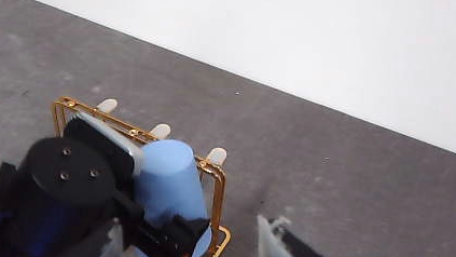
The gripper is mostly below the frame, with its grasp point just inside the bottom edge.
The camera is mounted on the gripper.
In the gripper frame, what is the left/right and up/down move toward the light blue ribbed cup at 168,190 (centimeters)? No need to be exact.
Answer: 2 cm to the left, then 9 cm down
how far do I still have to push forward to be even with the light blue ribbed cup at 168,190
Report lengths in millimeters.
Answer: approximately 208 mm
